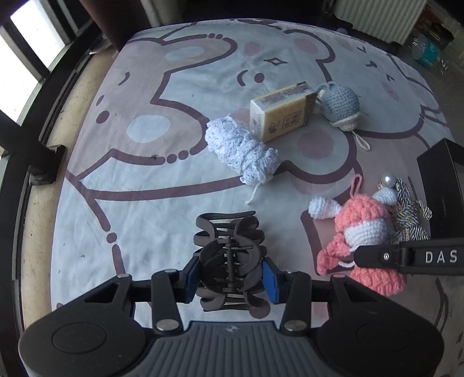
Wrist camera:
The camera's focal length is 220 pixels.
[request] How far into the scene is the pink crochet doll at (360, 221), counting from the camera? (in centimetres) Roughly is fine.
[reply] 18
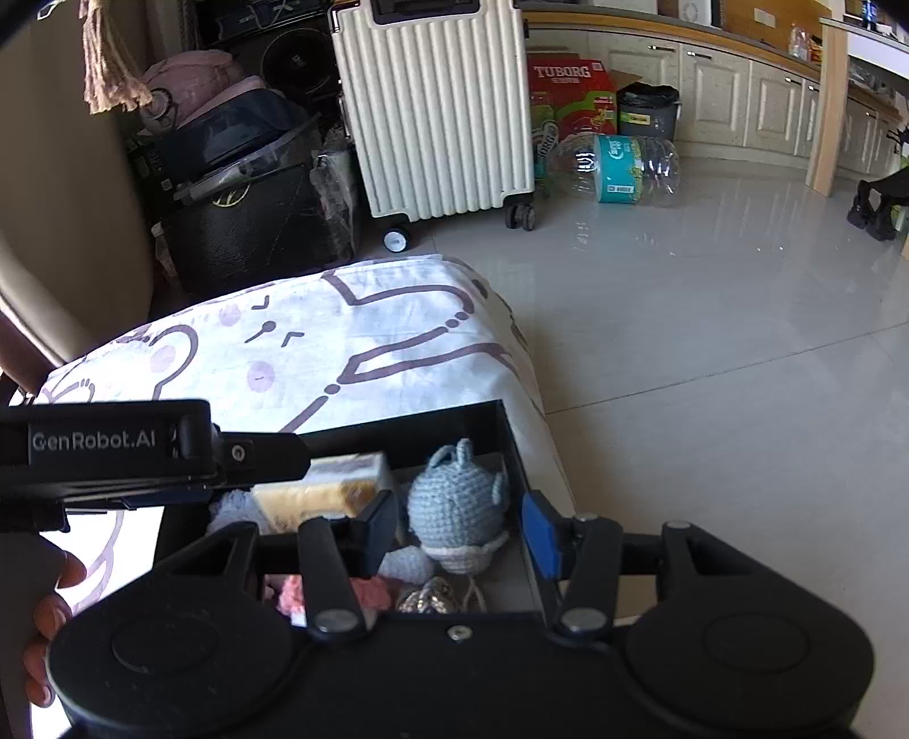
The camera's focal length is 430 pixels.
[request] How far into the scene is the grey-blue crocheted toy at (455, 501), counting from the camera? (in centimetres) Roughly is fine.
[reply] 20
